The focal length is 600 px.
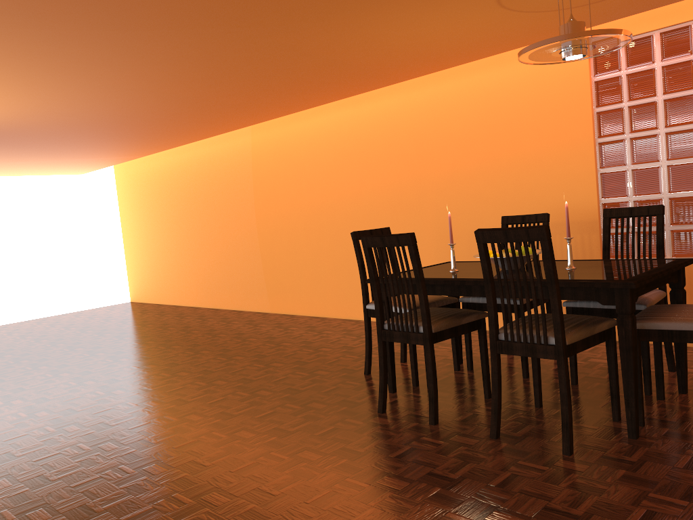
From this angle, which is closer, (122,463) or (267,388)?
(122,463)

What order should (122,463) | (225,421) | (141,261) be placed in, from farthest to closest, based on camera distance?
(141,261) → (225,421) → (122,463)

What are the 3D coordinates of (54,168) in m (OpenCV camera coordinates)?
(-3.29, -1.03, 6.76)

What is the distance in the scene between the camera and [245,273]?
6.12 meters

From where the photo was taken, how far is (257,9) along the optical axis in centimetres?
230

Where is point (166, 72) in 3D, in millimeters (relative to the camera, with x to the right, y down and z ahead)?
(-926, -967, 3092)

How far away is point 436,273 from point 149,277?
18.2ft

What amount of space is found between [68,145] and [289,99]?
7.42 ft

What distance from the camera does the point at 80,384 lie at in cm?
377

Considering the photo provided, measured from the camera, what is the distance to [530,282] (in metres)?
2.32

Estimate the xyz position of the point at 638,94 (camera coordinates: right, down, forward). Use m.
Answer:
(1.61, -0.91, 3.32)

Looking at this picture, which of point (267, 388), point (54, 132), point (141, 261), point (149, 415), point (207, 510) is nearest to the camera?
point (207, 510)

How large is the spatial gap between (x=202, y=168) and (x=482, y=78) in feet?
11.4

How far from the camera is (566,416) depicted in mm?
2081

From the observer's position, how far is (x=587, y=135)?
3523 millimetres

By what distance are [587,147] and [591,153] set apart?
4cm

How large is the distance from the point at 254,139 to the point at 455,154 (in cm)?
231

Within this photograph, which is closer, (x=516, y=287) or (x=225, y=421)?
(x=516, y=287)

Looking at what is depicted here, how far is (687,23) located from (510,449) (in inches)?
95.9

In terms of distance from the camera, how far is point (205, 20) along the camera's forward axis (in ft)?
7.79

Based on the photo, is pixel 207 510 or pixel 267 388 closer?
pixel 207 510

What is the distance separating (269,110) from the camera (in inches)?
175

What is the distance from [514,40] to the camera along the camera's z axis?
3146 millimetres
